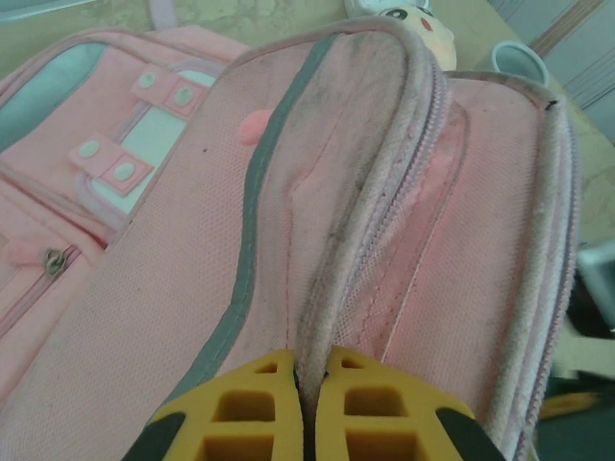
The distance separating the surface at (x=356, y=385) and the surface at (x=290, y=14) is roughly 480 mm.
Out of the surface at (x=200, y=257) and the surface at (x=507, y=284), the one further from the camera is the surface at (x=200, y=257).
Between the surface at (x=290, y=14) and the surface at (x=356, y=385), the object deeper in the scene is the surface at (x=290, y=14).
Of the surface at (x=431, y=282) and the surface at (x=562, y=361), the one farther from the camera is the surface at (x=562, y=361).
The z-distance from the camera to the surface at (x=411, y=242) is 103 mm.
